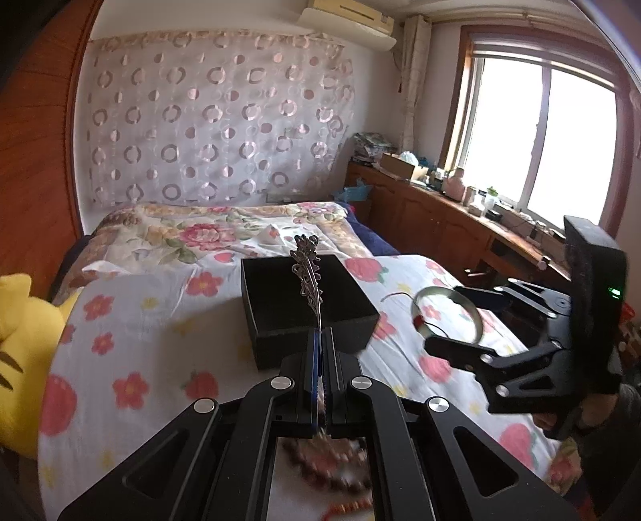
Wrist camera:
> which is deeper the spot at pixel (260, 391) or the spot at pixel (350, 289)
Farther: the spot at pixel (350, 289)
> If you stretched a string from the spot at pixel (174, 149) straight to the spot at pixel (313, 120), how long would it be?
approx 3.8 ft
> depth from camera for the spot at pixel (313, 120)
I'd estimate 5.9 ft.
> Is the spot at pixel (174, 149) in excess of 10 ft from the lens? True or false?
false
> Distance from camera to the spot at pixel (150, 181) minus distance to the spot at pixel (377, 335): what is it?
4.0 ft more distance.
